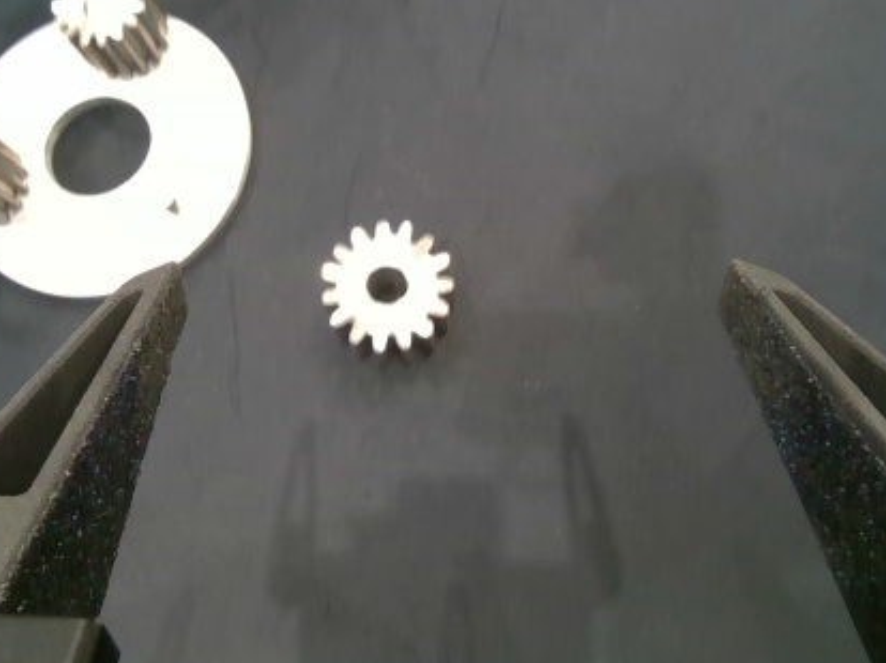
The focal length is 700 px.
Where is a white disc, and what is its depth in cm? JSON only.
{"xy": [82, 240], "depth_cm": 30.4}
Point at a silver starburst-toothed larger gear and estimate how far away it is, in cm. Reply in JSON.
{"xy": [390, 289], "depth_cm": 27.7}
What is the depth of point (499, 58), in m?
0.313
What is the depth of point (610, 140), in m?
0.300
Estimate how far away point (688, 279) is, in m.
0.284
